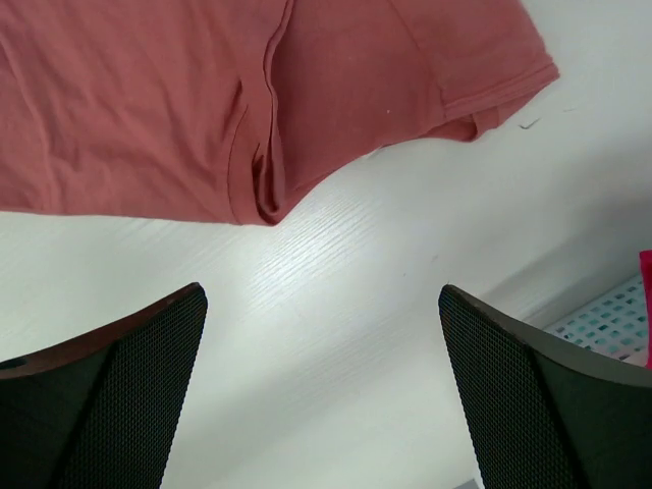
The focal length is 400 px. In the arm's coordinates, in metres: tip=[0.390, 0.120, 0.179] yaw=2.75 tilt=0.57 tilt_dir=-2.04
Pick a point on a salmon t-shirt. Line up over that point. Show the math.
Salmon t-shirt: at (166, 109)
Spot straight below the gripper: (312, 204)
Offset right in the picture ≈ -0.101 m
Offset up in the picture ≈ 0.067 m
Picture right, in the arm's axes = (cos(yaw), sin(yaw)) = (cos(2.75), sin(2.75)) = (-0.924, 0.382)
Picture up, in the arm's axes = (-sin(yaw), cos(yaw)) = (-0.382, -0.924)
Move = offset right · picture right + offset up · picture up = -0.101 · (-0.924, 0.382) + 0.067 · (-0.382, -0.924) = (0.068, -0.100) m
New position = tip + move = (0.390, 0.120) + (0.068, -0.100) = (0.458, 0.020) m
Length of the move = √(0.068² + (-0.100)²) = 0.121 m
Lined up already (within 0.02 m)? 0.121 ≥ 0.02, so no
